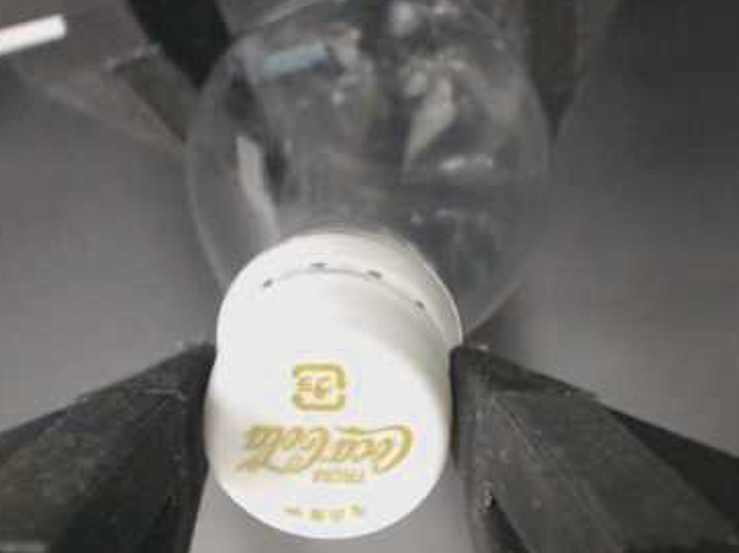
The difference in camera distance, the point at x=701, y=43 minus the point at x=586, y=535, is 231 mm.
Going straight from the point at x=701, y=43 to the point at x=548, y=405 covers 227 mm.
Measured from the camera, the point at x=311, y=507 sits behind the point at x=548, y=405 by 36 mm.
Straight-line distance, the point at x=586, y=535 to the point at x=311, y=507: 66 mm.
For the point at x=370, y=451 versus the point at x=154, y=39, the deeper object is the point at x=154, y=39.
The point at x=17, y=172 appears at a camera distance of 360 mm.
